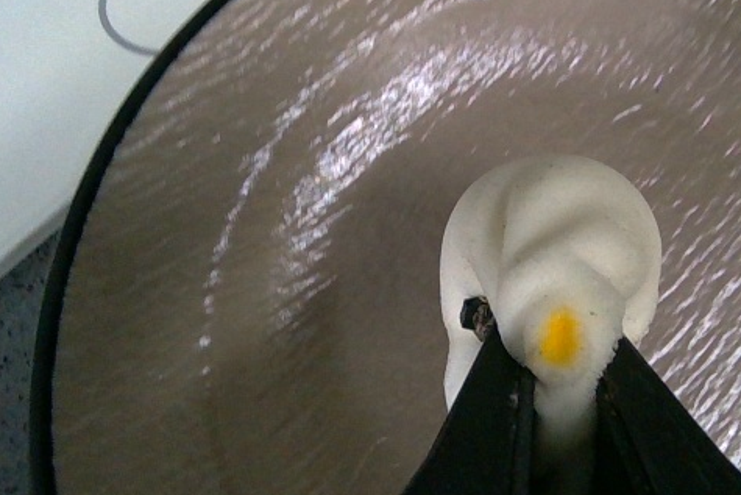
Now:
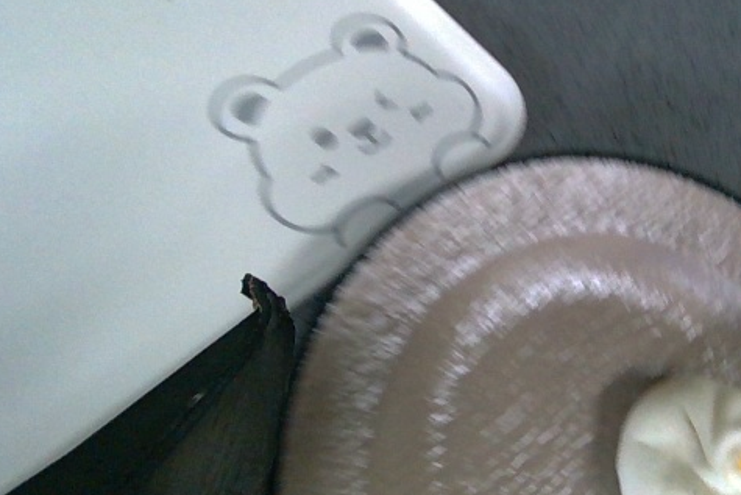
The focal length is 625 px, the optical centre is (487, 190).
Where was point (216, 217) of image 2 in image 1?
[37, 54]
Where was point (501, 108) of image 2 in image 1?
out of view
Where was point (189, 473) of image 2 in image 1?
on the gripper
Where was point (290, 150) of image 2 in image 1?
out of view
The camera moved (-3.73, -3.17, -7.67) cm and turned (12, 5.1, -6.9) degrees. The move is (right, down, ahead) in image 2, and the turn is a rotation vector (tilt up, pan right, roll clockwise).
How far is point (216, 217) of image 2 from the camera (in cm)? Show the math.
In image 1: (37, 54)
Lens distortion: small
Corrected for the turn = (37, 54) rotated by (-12, -5.1, 6.9) degrees = (-23, 124)
Disparity in x = -23 - 216 = -239 px
Pixels from centre = -23 - 487 = -510 px
Depth = (focal length * move right - pixels from centre * move ahead) / disparity = (625 * (-3.73) - (-510) * (-7.67)) / (-239) = (-2331.25 - 3911.7) / (-239) = -6242.95 / (-239) = 26.1 cm
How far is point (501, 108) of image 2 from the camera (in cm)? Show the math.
In image 1: out of view, so can't triangulate
Estimated depth: about 29.6 cm
